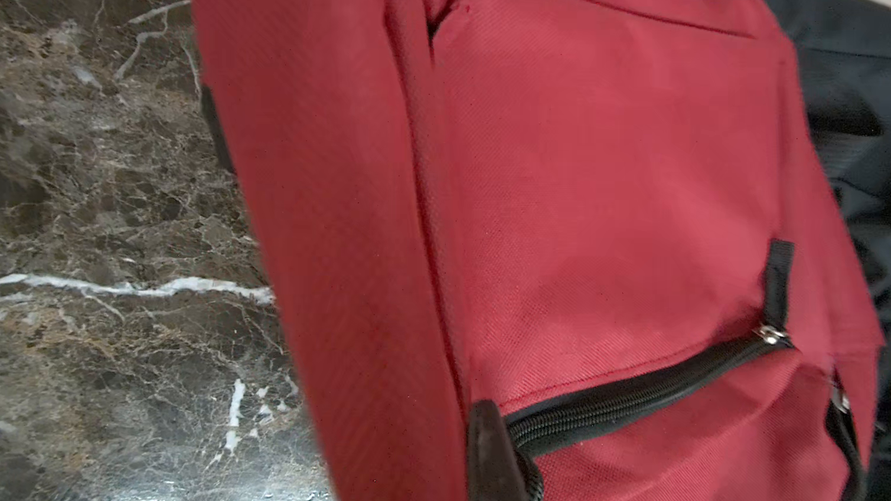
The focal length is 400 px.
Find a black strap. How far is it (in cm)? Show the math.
Pixel: (780, 255)
Edge pixels: (772, 327), (781, 240)
Size in pixels = √((781 - 772)² + (327 - 240)²) = 87 px
Physical size ≈ 4.4 cm
Depth = focal length × physical size / size in pixels = 400 × 4.4 / 87 = 20.2 cm
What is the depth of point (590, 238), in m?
0.144
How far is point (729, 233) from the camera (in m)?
0.191
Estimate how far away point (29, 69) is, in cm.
22.5
